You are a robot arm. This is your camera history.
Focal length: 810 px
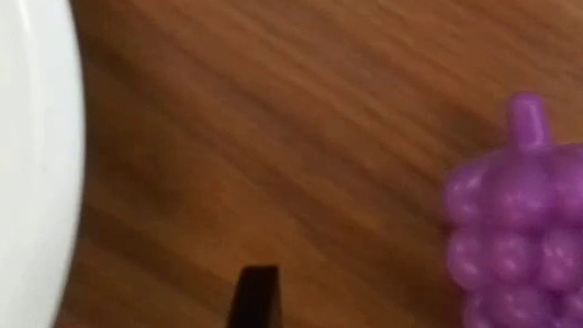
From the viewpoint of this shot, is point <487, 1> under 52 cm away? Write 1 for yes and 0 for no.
1
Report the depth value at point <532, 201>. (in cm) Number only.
17.8
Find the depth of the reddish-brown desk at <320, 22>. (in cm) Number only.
22.4
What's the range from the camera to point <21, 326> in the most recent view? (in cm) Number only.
16.2
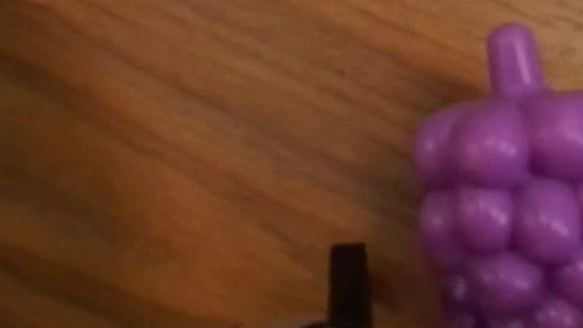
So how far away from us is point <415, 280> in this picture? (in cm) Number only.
18.1
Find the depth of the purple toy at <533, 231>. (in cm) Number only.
13.8
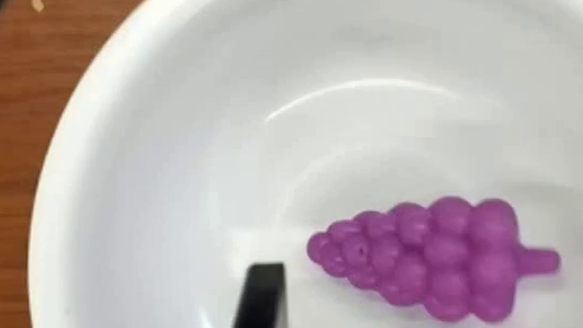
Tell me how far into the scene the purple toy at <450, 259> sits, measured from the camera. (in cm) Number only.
27.8
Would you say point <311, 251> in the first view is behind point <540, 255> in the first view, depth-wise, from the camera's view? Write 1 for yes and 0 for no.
1
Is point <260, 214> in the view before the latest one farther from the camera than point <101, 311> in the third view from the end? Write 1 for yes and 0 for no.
0
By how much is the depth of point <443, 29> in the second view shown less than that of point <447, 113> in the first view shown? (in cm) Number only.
2.9
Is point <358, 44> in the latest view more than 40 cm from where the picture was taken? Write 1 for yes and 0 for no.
0
